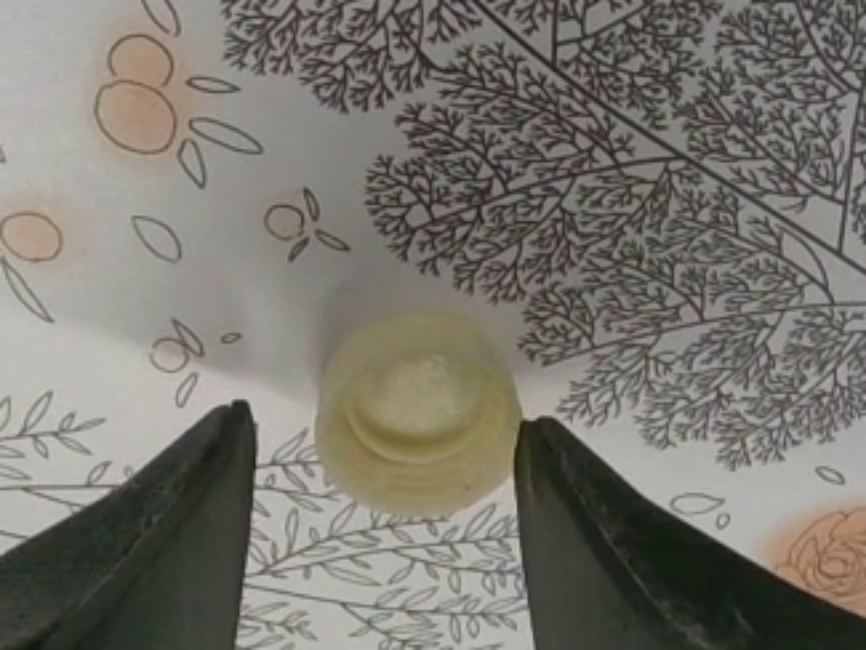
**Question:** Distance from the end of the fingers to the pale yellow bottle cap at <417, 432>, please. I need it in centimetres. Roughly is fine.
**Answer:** ~1 cm

